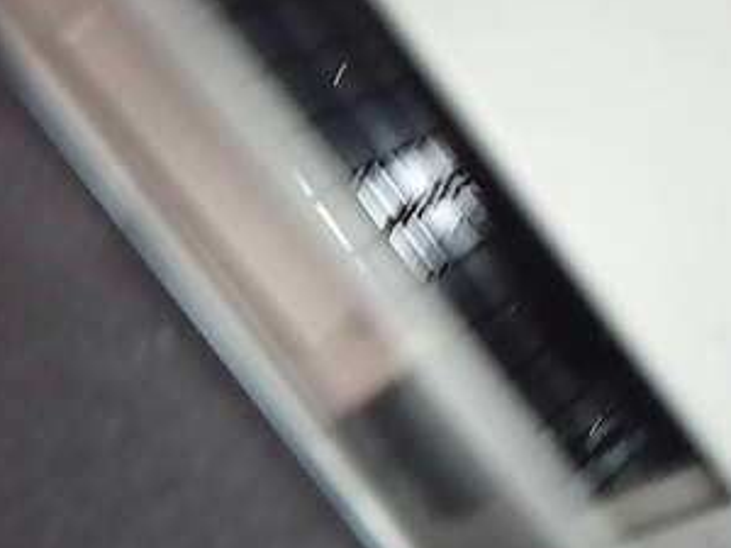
Estimate the distance that separates the spot at pixel (603, 69) and the spot at pixel (395, 10). Measure in cm. Just the number. 6.8
What's the depth of the spot at pixel (395, 10) in this frame? Measure in cm. Just the number. 29.7
Of the spot at pixel (293, 239) and the spot at pixel (700, 463), which one is farther from the camera? spot at pixel (293, 239)
which is deeper the spot at pixel (179, 442) or the spot at pixel (603, 69) spot at pixel (179, 442)
Between the spot at pixel (659, 196) and the spot at pixel (293, 239), what's the distance? Measure in cm. Just the number. 13.3
